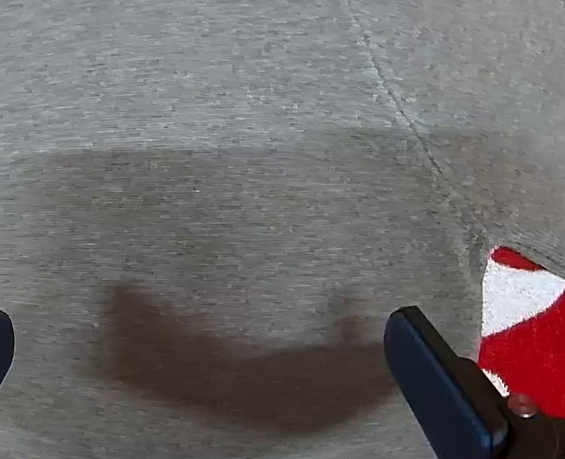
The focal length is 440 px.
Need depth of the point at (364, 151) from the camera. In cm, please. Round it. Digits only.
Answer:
16
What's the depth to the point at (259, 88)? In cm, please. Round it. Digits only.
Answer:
16
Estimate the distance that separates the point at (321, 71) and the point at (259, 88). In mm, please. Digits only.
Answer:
24
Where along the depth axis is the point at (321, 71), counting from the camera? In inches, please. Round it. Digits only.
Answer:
6
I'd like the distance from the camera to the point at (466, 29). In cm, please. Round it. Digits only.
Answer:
16
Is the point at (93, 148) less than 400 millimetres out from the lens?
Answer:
Yes
